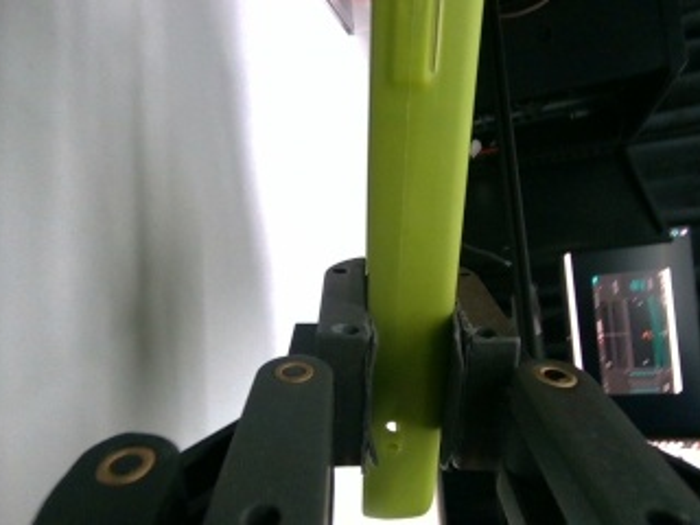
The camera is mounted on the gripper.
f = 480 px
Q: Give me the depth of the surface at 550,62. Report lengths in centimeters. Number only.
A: 137.3
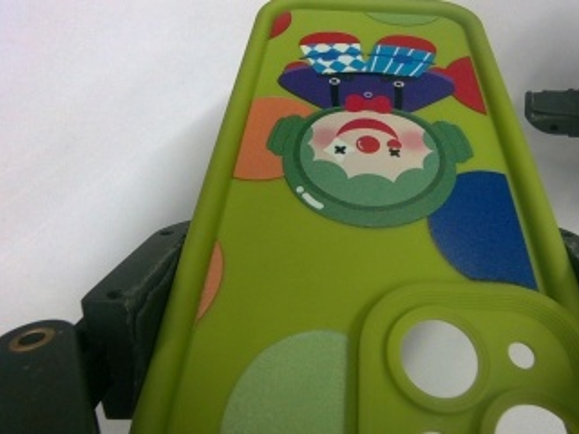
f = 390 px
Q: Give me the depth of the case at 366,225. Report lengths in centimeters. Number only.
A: 7.2
